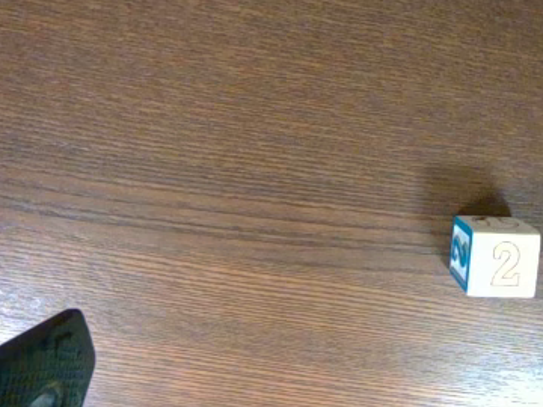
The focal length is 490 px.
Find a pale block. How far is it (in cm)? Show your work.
Location: (493, 250)
Endpoints: (450, 255), (537, 258)
Apparent size = sqrt((537 - 450)^2 + (258 - 255)^2) = 87 px
Real size ≈ 3.9 cm
Distance from the camera = focal length * real size / apparent size = 490 * 3.9 / 87 = 22.0 cm
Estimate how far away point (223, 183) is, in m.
0.23
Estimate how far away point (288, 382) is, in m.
0.25
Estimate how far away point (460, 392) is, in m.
0.25
